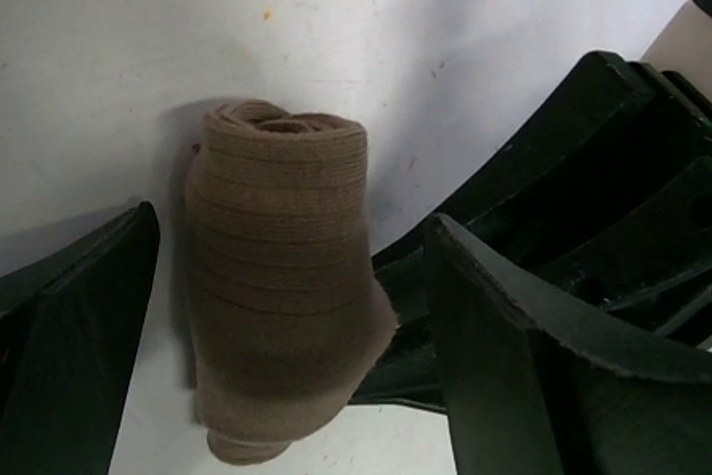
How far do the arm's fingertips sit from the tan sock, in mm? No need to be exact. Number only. 22
